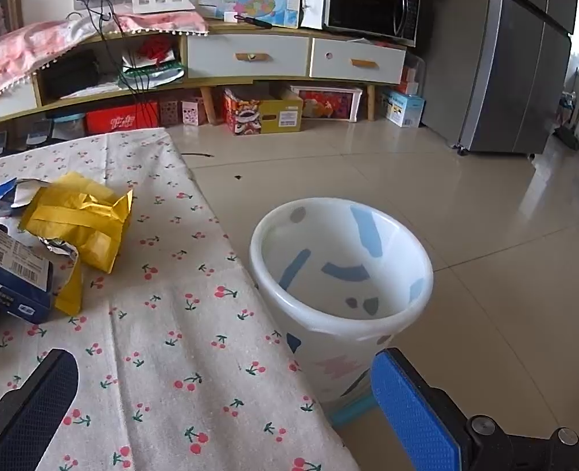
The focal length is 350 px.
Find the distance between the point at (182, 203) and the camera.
37.3 centimetres.
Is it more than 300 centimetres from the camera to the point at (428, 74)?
No.
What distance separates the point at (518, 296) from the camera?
80.4 centimetres.
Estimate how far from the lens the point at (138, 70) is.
106.5 centimetres.
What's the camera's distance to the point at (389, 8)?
121.3 centimetres.
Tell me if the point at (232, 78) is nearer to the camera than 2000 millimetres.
Yes.
